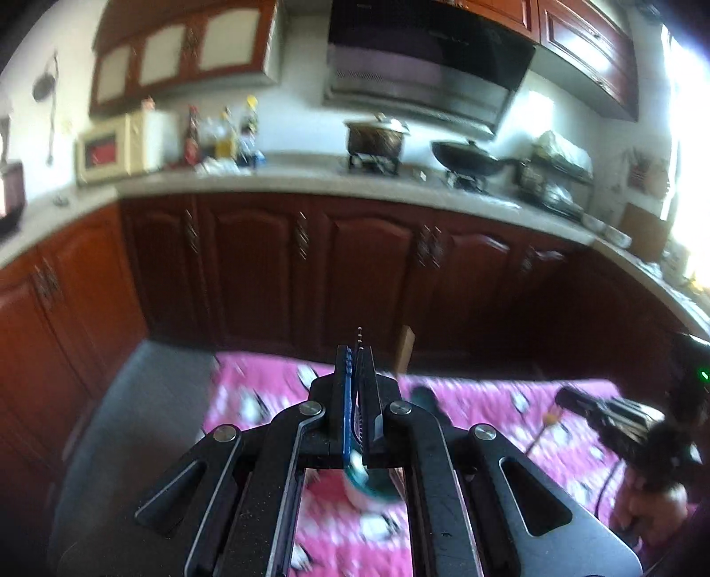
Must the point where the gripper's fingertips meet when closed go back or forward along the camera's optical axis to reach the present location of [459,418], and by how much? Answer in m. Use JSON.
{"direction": "forward", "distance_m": 0.270}

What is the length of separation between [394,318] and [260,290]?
0.51 metres

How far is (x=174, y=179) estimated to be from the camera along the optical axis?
72.7 cm

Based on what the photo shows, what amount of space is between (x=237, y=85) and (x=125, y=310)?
1.15m

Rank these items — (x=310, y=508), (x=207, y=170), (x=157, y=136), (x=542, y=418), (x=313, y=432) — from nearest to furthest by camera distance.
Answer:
(x=313, y=432), (x=310, y=508), (x=542, y=418), (x=207, y=170), (x=157, y=136)

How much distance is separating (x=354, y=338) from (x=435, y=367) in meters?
0.42

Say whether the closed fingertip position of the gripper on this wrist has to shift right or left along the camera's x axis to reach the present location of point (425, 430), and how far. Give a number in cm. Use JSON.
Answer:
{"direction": "right", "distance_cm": 2.1}

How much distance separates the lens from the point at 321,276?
939mm

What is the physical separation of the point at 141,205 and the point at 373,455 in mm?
1106

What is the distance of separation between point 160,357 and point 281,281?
749mm

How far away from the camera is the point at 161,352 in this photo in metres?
1.07

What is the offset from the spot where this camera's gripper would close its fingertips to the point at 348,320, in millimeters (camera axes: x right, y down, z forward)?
(-11, 79, 910)

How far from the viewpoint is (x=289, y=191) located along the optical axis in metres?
0.78

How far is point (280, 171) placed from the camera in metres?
0.80

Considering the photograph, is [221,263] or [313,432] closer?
[313,432]

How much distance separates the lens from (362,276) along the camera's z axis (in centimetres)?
94.5

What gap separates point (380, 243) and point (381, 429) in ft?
2.74

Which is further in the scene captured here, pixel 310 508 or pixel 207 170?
pixel 207 170

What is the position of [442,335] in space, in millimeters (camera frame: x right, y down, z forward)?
(383, 188, 1091)

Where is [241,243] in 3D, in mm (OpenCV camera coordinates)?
(-372, -159, 866)

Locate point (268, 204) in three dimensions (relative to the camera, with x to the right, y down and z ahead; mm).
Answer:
(-258, -269, 802)

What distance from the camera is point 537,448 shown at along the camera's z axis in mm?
352

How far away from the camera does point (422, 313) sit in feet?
3.37

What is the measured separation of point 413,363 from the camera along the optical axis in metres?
1.18

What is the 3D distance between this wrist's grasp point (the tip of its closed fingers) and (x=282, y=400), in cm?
31.1

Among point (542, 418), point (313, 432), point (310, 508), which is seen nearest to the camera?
point (313, 432)
